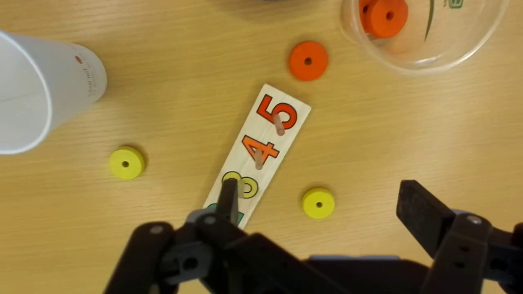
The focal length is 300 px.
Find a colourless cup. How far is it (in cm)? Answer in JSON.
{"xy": [453, 36], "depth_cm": 28.8}
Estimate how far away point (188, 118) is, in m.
0.317
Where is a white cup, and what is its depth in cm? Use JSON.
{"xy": [77, 86], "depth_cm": 24.2}
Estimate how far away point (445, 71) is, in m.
0.299
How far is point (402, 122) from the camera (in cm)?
31.7
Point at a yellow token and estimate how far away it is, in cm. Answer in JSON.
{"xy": [318, 203], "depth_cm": 34.4}
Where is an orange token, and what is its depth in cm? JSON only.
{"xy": [308, 71], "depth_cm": 29.1}
